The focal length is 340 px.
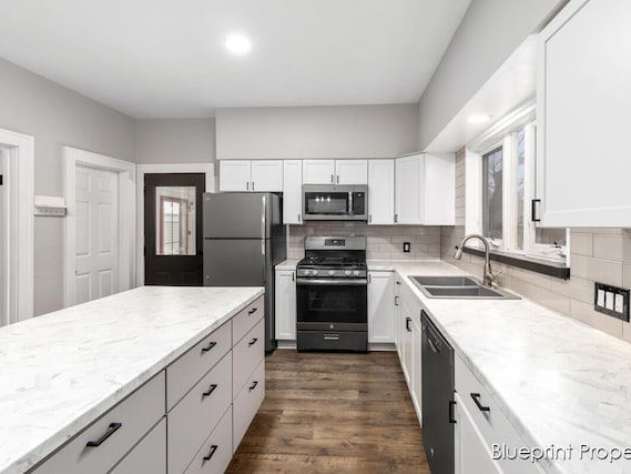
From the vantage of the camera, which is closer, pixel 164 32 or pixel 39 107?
pixel 164 32

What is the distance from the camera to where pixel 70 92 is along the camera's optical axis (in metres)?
3.43

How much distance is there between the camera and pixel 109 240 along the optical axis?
13.2ft

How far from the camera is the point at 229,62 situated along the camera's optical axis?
2792mm

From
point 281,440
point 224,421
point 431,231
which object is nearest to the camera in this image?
point 224,421

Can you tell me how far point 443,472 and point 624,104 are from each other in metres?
1.49

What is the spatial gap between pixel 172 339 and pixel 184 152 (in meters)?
3.48

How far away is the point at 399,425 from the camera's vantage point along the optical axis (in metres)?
2.18

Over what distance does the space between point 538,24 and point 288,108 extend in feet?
9.59

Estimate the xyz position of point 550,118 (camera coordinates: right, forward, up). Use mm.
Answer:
(778, 1072, 392)

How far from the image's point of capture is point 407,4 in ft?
6.59

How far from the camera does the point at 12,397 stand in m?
0.87

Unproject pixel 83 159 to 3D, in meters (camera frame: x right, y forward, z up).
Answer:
(-2.37, 3.57, 0.80)

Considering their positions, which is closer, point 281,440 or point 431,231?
point 281,440

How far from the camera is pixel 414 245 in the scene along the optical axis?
154 inches

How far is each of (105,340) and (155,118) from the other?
3.75 meters

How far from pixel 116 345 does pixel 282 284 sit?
236cm

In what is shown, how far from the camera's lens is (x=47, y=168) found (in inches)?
127

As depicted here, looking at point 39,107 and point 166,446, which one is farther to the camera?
point 39,107

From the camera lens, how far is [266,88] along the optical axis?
3.29 metres

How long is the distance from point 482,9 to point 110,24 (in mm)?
2339

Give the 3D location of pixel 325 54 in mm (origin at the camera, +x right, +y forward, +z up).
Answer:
(84, 2626, 1422)

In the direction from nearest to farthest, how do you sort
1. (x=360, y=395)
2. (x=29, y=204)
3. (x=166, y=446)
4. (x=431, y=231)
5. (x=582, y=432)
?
(x=582, y=432), (x=166, y=446), (x=360, y=395), (x=29, y=204), (x=431, y=231)
